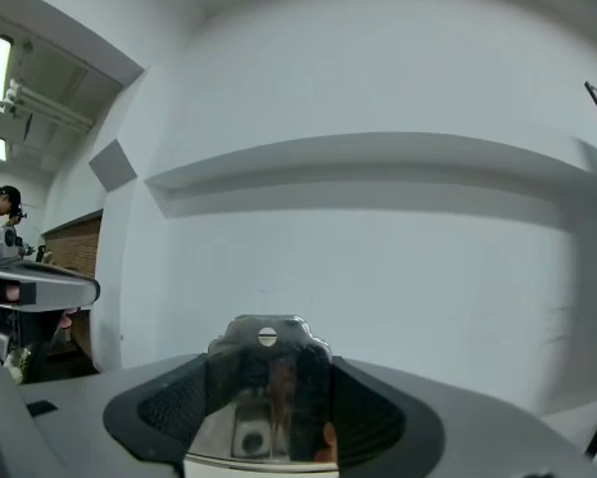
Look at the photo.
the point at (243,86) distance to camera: 0.645 meters
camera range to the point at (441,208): 0.533 meters
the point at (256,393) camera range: 0.070 meters
